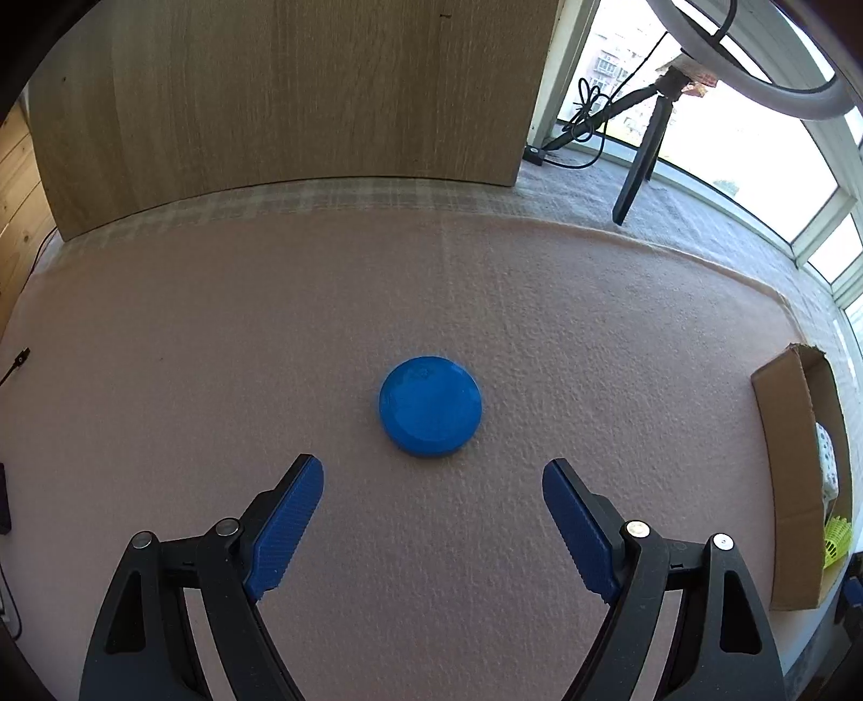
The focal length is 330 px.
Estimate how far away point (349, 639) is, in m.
0.114
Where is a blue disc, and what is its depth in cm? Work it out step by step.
Pixel: (430, 406)
Edges: (395, 368), (464, 444)
Apparent size = √((464 − 395)² + (444 − 368)²) = 103 px
Physical size ≈ 4.9 cm
Distance = focal length × physical size ÷ apparent size = 330 × 4.9 ÷ 103 = 15.7 cm
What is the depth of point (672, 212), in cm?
32.3
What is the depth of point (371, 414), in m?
0.164
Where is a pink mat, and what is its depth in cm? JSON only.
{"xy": [540, 324], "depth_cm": 20.1}
